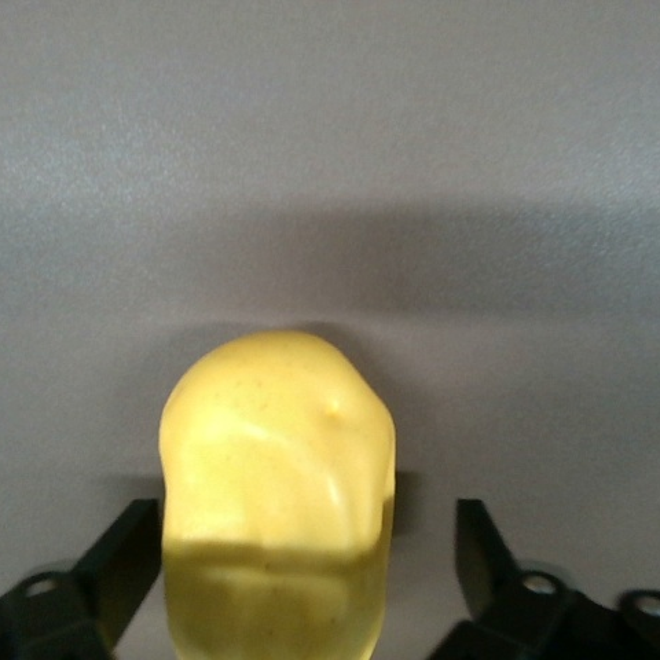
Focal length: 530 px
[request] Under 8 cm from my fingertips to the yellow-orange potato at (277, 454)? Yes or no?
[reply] Yes.
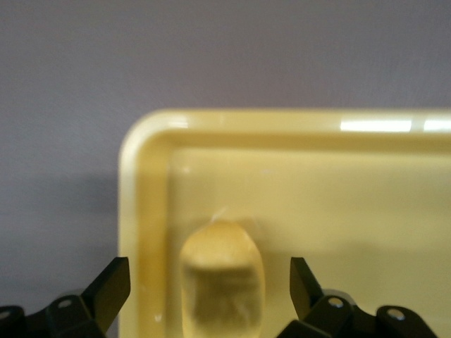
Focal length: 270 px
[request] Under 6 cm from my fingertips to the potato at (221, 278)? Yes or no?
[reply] Yes.
